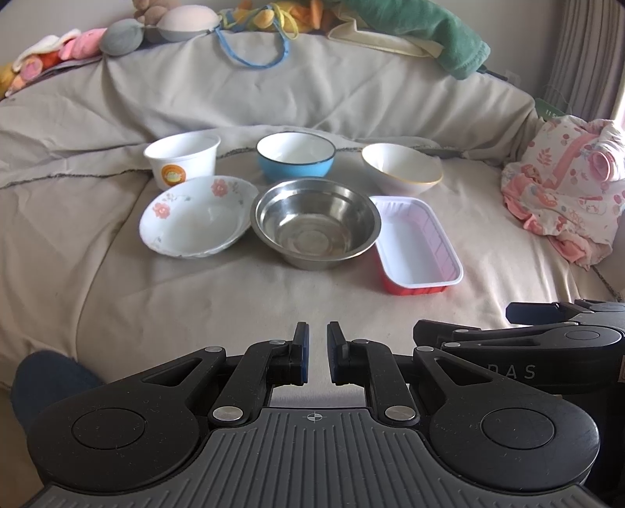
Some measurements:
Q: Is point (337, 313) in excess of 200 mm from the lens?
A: yes
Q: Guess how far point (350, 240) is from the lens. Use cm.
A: 40.9 cm
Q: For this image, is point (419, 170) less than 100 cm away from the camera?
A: yes
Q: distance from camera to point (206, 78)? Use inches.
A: 22.3 in
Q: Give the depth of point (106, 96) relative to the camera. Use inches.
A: 20.8 in
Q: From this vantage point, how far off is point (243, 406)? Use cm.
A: 6.2 cm
